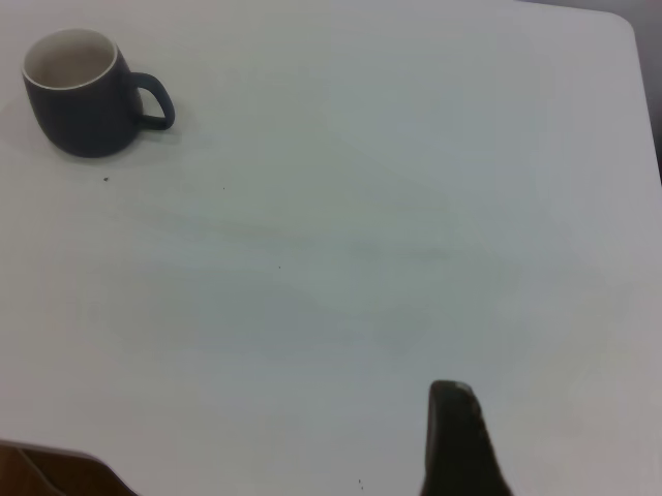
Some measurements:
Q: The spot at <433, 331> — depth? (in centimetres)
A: 50.4 cm
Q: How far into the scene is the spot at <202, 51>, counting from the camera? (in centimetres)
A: 67.2 cm
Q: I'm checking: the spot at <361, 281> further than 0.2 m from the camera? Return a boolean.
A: true
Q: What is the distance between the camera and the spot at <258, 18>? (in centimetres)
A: 70.2 cm
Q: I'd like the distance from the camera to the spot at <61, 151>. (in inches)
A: 23.5 in
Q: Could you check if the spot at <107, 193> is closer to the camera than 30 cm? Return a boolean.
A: false
